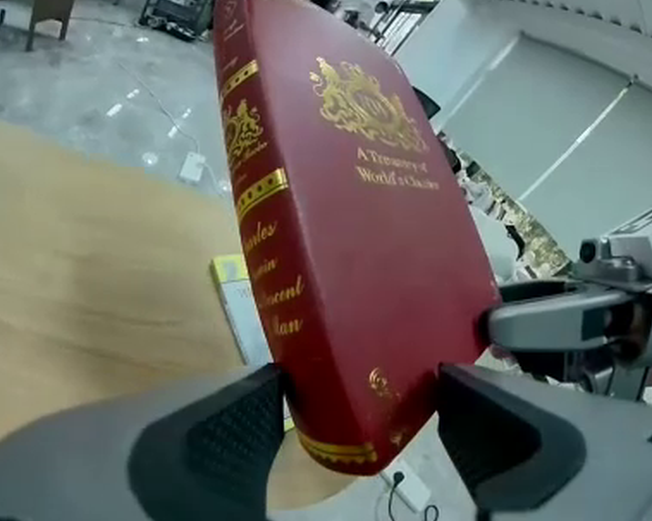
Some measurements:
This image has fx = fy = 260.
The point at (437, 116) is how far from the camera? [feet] 10.6
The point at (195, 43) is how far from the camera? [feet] 7.7
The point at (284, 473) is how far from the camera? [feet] 0.9
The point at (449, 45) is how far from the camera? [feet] 10.0
